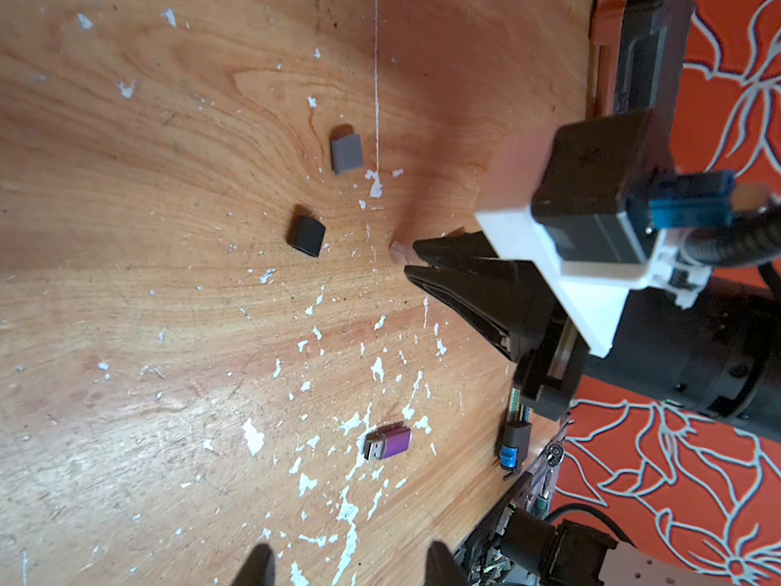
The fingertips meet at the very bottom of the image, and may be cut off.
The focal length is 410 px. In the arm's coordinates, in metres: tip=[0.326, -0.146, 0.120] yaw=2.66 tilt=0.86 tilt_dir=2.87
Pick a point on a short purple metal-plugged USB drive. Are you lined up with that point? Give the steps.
Short purple metal-plugged USB drive: at (387, 443)
Where the gripper would land if lowered vertically: (151, 414)
Offset right in the picture ~ 0.147 m
Offset up in the picture ~ -0.079 m
Picture right, in the arm's axes = (cos(yaw), sin(yaw)) = (cos(2.66), sin(2.66)) = (-0.886, 0.463)
Picture up, in the arm's axes = (-sin(yaw), cos(yaw)) = (-0.463, -0.886)
Move = offset right * picture right + offset up * picture up = 0.147 * (-0.886, 0.463) + (-0.079) * (-0.463, -0.886) = (-0.094, 0.138) m
Target = tip + move = (0.326, -0.146) + (-0.094, 0.138) = (0.232, -0.008) m
Distance to move = sqrt((-0.094)**2 + 0.138**2) = 0.167 m
Lined up (within 0.02 m)? 0.167 >= 0.02, so no
